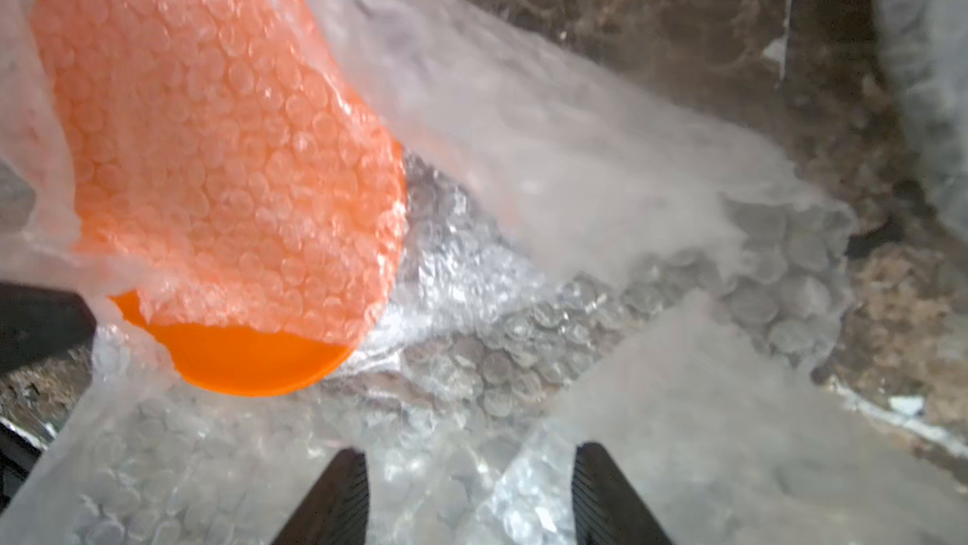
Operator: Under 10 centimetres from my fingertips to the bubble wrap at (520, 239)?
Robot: yes
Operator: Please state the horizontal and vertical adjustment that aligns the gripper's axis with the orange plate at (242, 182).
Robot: You'd move 73 millimetres to the left and 28 millimetres up.
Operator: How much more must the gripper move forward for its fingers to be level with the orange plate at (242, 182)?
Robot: Around 72 millimetres to go.
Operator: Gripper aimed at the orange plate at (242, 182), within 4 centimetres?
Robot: no
